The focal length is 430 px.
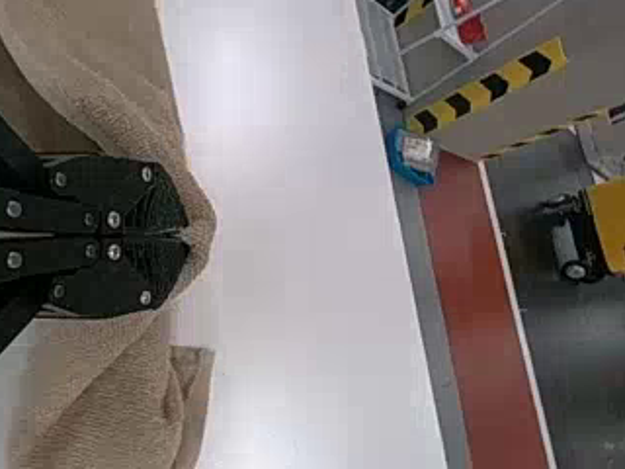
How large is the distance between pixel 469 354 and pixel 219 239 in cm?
207.0

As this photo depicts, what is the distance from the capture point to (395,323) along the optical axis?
449 millimetres

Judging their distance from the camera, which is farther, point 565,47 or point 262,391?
point 565,47

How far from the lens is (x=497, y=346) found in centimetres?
233.7

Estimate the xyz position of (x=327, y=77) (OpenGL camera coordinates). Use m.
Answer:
(0.017, 0.183, -0.490)

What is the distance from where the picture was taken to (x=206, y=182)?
0.340 m

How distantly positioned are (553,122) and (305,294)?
242.8 cm

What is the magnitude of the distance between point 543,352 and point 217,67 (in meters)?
3.072

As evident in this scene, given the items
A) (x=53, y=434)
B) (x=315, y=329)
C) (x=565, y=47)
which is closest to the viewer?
(x=53, y=434)

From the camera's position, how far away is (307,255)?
0.392m

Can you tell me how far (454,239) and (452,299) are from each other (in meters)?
0.365

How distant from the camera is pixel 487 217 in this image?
107.44 inches

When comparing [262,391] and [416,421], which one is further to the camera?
[416,421]

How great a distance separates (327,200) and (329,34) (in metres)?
0.229

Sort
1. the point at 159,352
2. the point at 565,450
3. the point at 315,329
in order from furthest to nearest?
the point at 565,450 > the point at 315,329 > the point at 159,352

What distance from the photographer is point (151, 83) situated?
0.993ft

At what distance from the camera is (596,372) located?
348.4 centimetres

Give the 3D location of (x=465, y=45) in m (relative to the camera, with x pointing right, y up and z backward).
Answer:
(0.678, 0.833, -1.834)

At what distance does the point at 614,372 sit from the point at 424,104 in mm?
3407

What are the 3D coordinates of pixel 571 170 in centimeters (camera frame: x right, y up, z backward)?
(299.9, 73.5, -475.6)

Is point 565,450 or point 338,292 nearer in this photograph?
point 338,292

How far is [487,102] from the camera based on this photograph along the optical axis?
1972 millimetres

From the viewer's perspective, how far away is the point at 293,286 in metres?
0.370
